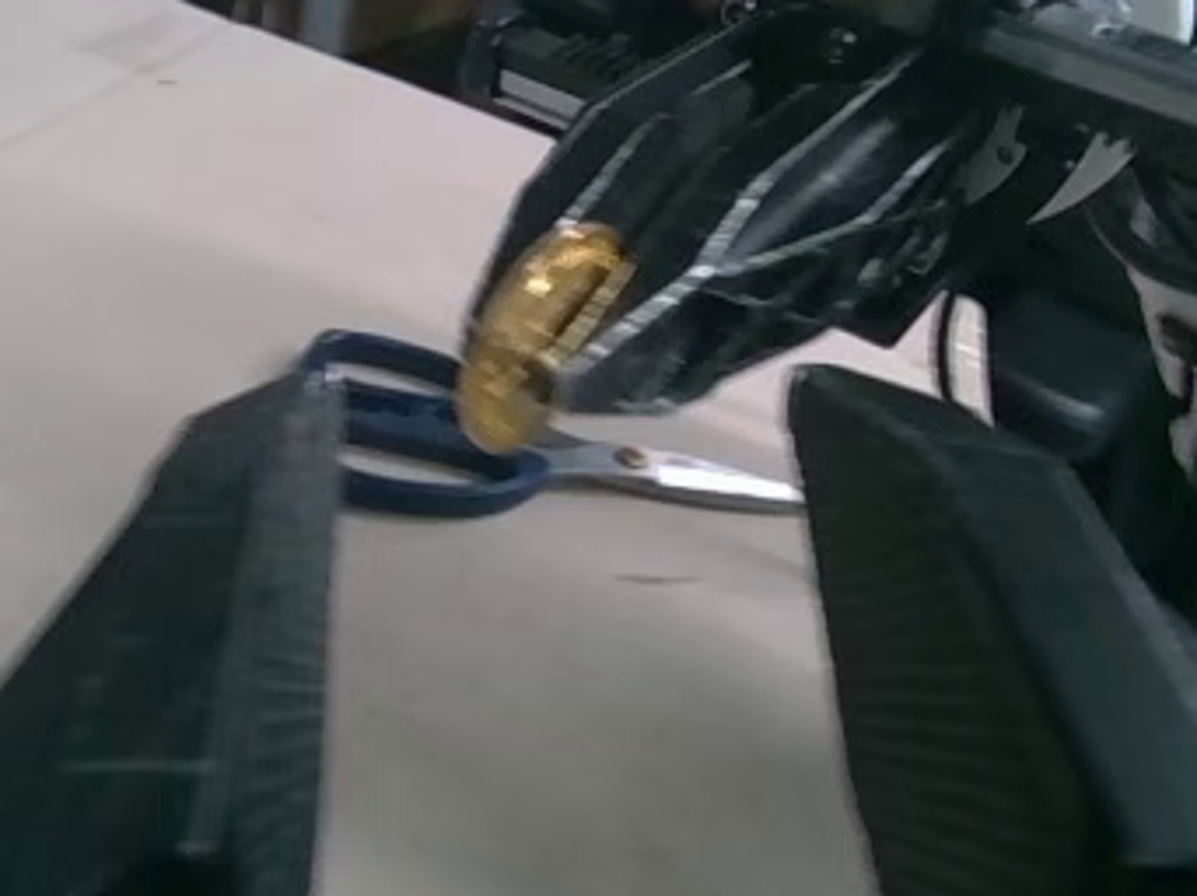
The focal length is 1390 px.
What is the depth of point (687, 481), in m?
0.42
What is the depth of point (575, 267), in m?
0.12
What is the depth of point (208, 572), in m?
0.07
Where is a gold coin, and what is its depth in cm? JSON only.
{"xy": [551, 306], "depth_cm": 12.1}
